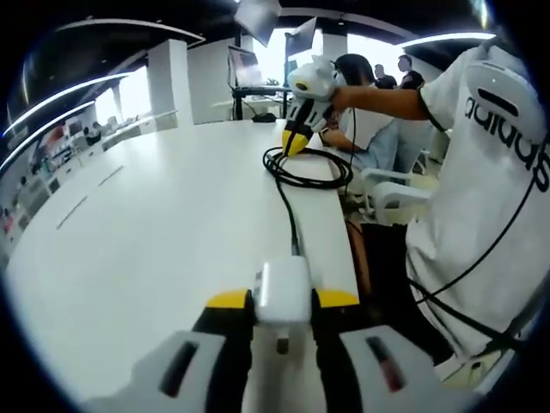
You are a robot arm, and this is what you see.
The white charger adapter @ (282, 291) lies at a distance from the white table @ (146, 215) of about 9 in.
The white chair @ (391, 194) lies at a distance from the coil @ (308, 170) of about 11 in.
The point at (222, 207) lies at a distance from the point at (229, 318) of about 7 in.
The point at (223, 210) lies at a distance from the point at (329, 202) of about 5 in.
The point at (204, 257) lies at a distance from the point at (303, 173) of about 8 in.
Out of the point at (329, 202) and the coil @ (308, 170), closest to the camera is the point at (329, 202).
